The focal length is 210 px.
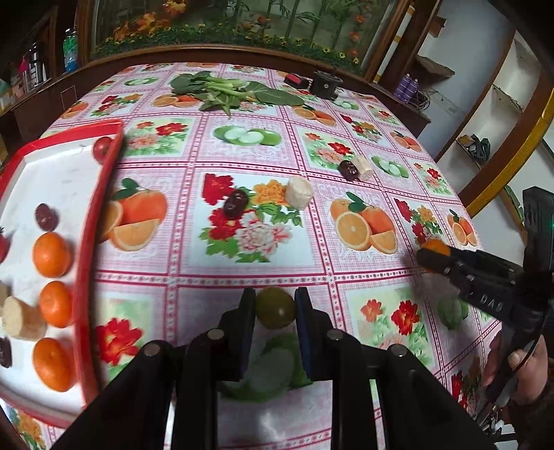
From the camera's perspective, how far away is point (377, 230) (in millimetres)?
214

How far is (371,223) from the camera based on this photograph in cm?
21.7

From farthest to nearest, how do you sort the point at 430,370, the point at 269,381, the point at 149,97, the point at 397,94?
the point at 397,94 → the point at 149,97 → the point at 430,370 → the point at 269,381

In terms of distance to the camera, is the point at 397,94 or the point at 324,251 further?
the point at 397,94

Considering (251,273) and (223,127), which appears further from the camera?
(223,127)

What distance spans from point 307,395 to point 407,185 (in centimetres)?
32.9

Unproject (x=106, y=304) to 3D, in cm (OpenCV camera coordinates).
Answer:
(-11.9, 4.6, 11.0)

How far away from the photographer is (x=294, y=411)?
0.11 metres

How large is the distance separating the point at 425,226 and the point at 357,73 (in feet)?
4.34

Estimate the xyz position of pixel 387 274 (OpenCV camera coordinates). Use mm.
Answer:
(111, 35, 186)

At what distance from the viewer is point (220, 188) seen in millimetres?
188

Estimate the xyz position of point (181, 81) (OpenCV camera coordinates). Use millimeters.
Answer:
(-177, -300, 294)

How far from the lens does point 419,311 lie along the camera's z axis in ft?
0.56

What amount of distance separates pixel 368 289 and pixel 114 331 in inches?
7.99

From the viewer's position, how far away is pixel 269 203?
0.19m

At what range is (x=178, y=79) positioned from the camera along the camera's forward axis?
297 mm

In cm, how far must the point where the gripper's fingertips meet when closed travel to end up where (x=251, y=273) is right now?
2.9

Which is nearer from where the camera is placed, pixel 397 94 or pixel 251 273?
pixel 251 273

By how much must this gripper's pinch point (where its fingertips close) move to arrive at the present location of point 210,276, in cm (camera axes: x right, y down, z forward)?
(-4.5, -0.8, 1.3)

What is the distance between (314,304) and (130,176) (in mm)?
209

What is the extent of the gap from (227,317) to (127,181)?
172 mm

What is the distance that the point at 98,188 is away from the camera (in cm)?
12.4

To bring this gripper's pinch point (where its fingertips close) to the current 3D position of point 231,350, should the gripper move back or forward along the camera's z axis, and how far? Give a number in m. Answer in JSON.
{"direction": "back", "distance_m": 0.058}

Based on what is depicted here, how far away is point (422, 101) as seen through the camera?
104.9 centimetres

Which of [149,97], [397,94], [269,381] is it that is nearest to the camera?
[269,381]

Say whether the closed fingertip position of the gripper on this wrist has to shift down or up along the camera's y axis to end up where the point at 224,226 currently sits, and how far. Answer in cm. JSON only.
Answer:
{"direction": "up", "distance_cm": 4.4}

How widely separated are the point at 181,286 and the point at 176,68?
1.737 feet
